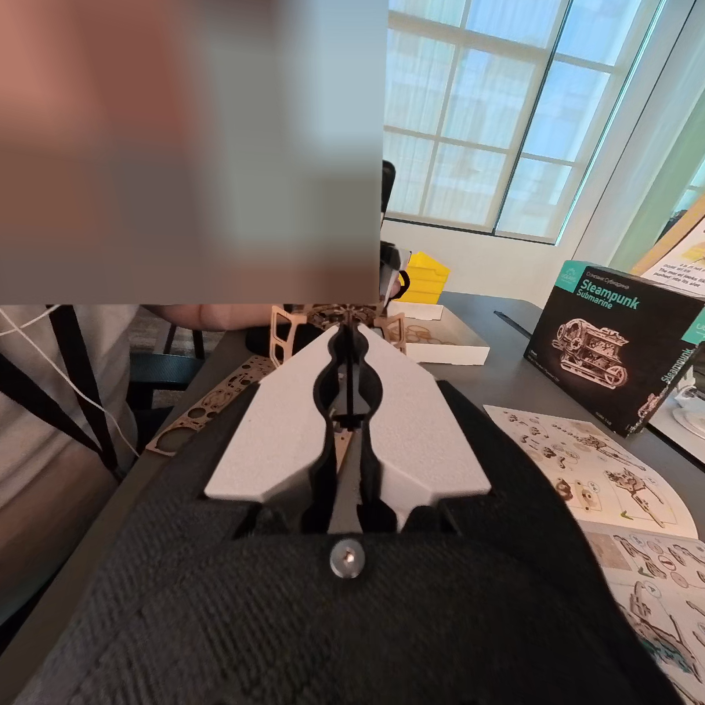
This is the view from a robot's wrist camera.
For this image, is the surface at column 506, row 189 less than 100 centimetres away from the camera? No.
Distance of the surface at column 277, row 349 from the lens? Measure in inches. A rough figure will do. Maybe 7 inches.
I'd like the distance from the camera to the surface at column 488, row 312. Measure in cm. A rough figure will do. Close to 73 centimetres.
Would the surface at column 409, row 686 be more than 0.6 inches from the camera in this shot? Yes.
